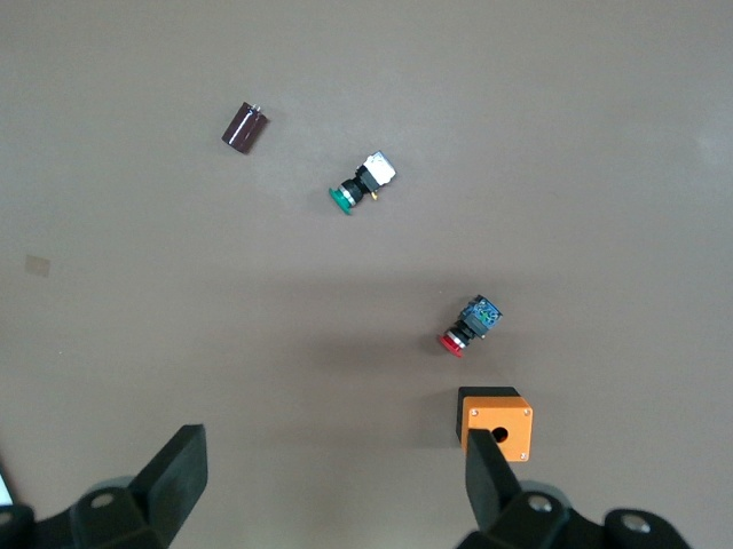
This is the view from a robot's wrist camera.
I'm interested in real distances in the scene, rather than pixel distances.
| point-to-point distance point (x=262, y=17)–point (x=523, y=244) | 41.4 cm |
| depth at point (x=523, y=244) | 55.9 cm |
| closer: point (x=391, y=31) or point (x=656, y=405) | point (x=391, y=31) |
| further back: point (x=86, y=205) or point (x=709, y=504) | point (x=709, y=504) |
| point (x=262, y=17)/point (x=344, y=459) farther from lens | point (x=344, y=459) |
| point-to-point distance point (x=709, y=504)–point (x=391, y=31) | 77.3 cm |
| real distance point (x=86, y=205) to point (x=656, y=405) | 79.1 cm |
